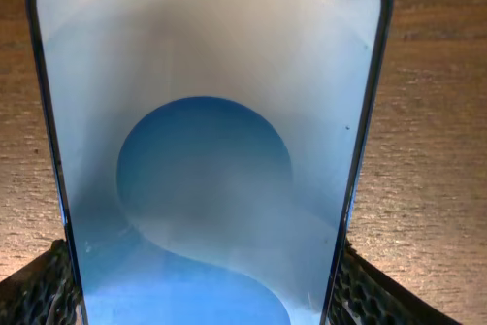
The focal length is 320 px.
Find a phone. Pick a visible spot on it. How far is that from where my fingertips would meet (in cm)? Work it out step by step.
Where the fingertips would meet: at (207, 262), depth ≈ 9.5 cm
Phone: at (209, 72), depth ≈ 6.7 cm
Ahead = object depth - fingertip depth = 6.7 - 9.5 = -2.8 cm
Right of the fingertips ≈ 0.1 cm
Down from the fingertips ≈ -5.1 cm
Distance = sqrt(ahead^2 + right^2 + down^2) = sqrt((-2.8)^2 + 0.1^2 + (-5.1)^2) = 5.8 cm
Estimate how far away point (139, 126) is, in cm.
7.2
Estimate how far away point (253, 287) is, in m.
0.09
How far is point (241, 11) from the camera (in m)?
0.06
